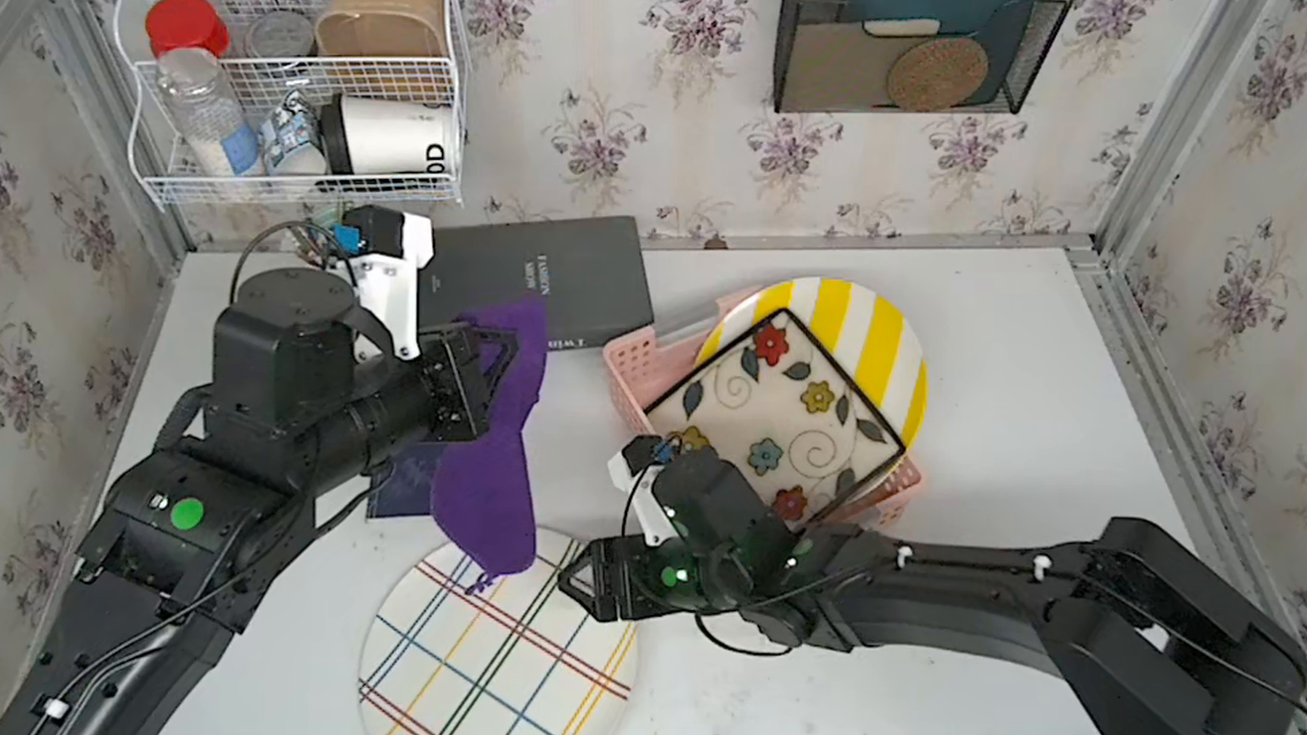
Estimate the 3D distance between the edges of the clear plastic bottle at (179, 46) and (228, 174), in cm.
12.1
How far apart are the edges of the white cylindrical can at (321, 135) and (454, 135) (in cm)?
12.4
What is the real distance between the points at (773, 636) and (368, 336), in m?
0.36
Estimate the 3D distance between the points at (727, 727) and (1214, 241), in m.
0.75
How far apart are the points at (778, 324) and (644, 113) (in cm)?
30.2
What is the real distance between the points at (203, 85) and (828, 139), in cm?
69.2
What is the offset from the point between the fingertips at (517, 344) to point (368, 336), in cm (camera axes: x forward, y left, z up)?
-17.4, 5.8, 0.6
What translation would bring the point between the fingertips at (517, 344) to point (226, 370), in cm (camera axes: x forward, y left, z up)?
-20.0, 12.0, -1.0
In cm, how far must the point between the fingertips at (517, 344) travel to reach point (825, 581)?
25.5
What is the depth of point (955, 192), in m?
1.23
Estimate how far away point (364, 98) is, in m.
0.97
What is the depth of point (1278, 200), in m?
1.00
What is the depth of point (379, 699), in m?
0.87
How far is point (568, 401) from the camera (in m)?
1.08
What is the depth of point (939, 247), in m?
1.26
